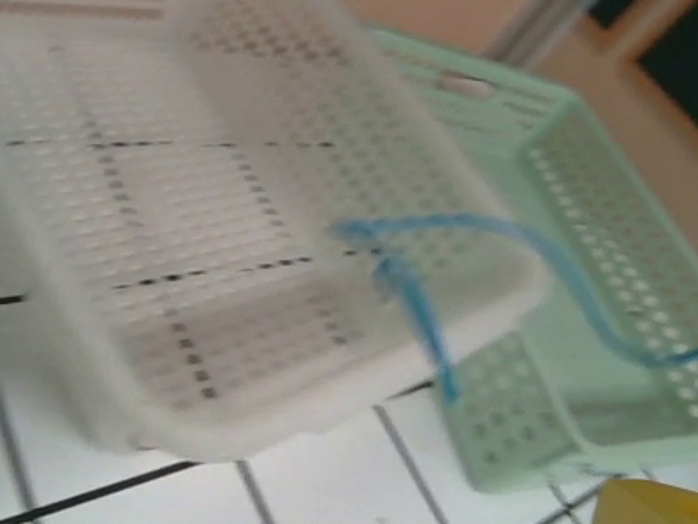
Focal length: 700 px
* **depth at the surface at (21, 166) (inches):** 14
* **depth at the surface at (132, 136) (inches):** 17
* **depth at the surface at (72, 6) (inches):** 17
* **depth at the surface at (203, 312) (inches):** 14
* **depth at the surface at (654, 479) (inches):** 20
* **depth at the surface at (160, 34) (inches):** 19
